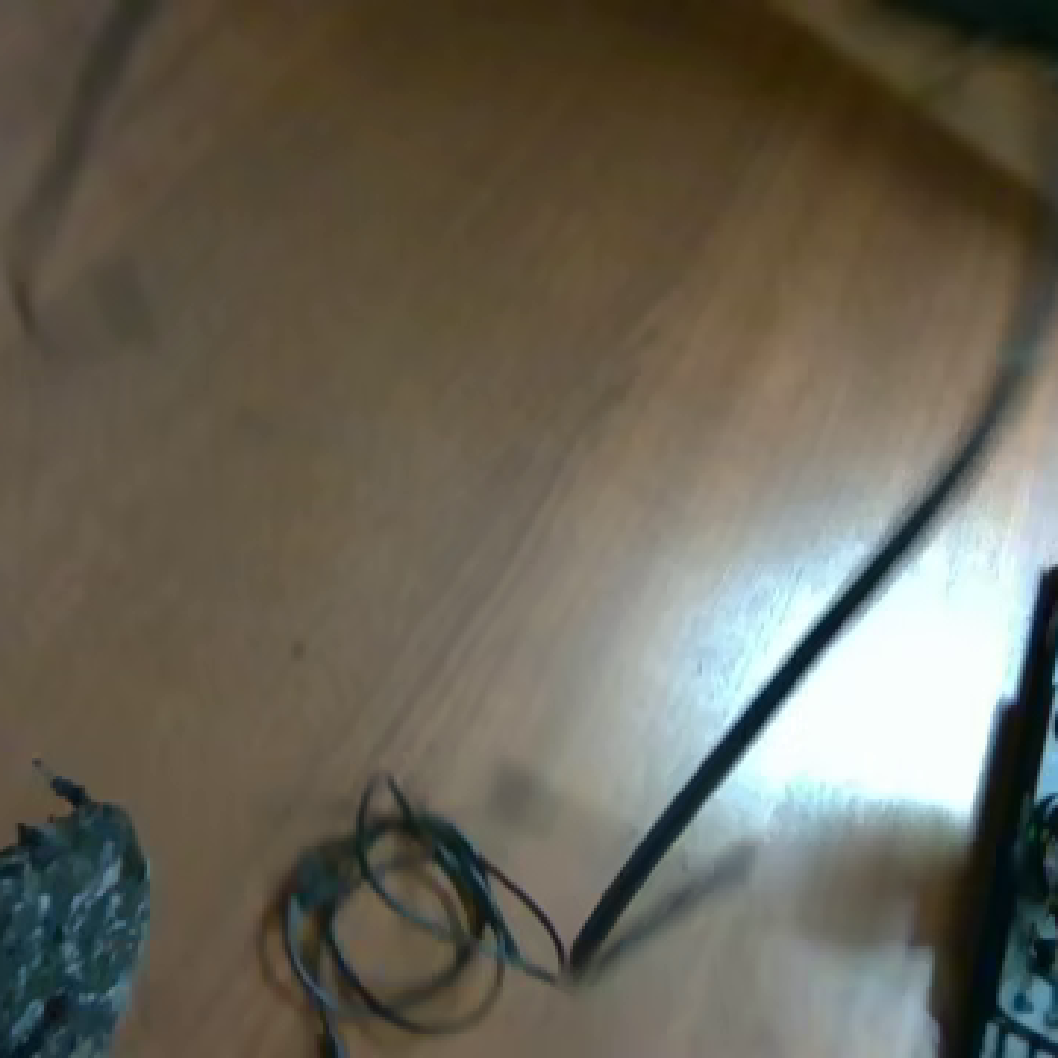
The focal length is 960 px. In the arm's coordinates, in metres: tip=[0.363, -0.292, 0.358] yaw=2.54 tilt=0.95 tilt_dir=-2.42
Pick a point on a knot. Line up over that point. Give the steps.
Knot: pixel (401, 912)
Spot straight below the gripper: (330, 961)
Gap right in the image: about 0.028 m
Gap up in the image: about 0.021 m
Image right, in the arm's axes = (cos(yaw), sin(yaw)) = (cos(2.54), sin(2.54)) = (-0.824, 0.566)
Image up, in the arm's axes = (-sin(yaw), cos(yaw)) = (-0.566, -0.824)
Move = gap right * image right + gap up * image up = 0.028 * (-0.824, 0.566) + 0.021 * (-0.566, -0.824) = (-0.035, -0.001) m
Target = tip + move = (0.363, -0.292) + (-0.035, -0.001) = (0.328, -0.293) m
Distance to move = sqrt((-0.035)^2 + (-0.001)^2) = 0.035 m
Lined up to begin with (within 0.02 m)? 0.035 >= 0.02, so no
